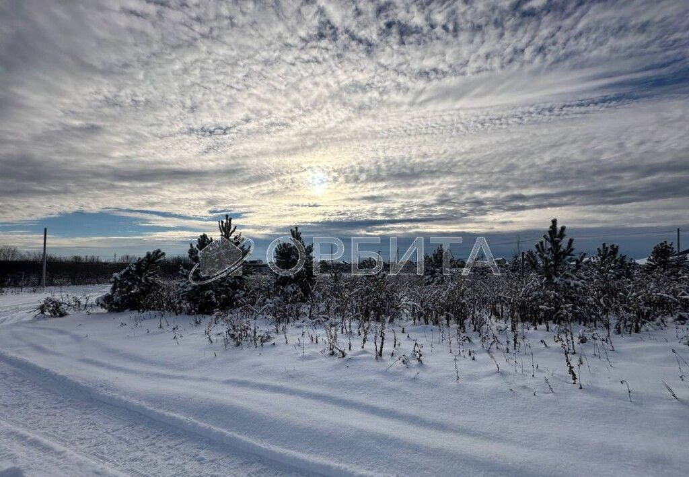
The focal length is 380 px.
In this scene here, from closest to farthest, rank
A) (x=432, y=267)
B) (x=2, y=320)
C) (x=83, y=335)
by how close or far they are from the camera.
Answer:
1. (x=83, y=335)
2. (x=2, y=320)
3. (x=432, y=267)

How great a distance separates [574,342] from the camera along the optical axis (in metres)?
6.86

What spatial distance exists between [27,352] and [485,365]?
8718 millimetres

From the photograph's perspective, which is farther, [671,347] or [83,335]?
[83,335]

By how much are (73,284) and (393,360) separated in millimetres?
40329

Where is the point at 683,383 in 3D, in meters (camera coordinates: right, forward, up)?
(4.12, 4.61, -1.76)

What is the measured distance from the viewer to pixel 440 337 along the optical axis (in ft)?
25.4

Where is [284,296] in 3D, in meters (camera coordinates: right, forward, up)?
(-1.89, 11.91, -1.83)

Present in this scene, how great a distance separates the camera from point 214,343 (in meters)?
7.63

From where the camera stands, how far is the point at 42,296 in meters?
22.0

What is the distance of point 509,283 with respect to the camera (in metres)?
14.0

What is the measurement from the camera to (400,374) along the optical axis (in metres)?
5.25

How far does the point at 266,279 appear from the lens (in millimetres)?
13703

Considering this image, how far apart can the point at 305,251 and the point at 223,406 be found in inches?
335

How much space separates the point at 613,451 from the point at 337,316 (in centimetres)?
740

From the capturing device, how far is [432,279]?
60.3 feet

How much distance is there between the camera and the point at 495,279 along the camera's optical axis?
18312 millimetres

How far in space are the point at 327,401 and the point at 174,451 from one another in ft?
5.53

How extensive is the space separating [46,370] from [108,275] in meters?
44.1

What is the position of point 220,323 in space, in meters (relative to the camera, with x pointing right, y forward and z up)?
(-3.22, 9.84, -2.21)

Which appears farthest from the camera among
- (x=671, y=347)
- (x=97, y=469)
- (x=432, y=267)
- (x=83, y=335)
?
(x=432, y=267)

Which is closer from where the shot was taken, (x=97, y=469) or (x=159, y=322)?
(x=97, y=469)

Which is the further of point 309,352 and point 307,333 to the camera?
point 307,333
